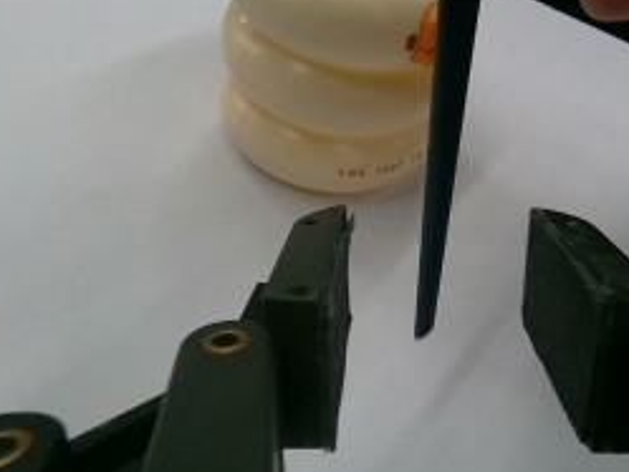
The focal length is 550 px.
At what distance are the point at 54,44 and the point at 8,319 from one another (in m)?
0.170

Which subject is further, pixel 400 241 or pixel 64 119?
pixel 64 119

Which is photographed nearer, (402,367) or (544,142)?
(402,367)

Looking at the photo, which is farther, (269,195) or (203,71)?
(203,71)

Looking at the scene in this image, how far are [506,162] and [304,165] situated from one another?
0.120m

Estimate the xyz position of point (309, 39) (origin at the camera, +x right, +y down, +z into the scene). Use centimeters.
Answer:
(-0.1, -6.9, 19.5)

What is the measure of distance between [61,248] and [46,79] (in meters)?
0.110

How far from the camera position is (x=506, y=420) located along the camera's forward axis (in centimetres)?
19.1

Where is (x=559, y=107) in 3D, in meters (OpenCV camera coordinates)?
(0.155, -0.082, 0.331)

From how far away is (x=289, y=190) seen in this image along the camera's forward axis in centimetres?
25.4

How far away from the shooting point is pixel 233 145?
0.886 feet

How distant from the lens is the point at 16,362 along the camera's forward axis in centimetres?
18.9

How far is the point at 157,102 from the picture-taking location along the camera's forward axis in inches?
11.18

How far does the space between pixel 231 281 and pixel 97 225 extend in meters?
0.059

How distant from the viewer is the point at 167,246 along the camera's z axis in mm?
226

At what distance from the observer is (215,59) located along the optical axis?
316 millimetres

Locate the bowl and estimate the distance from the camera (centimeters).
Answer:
(322, 71), 20.7 centimeters

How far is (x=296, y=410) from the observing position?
80 millimetres
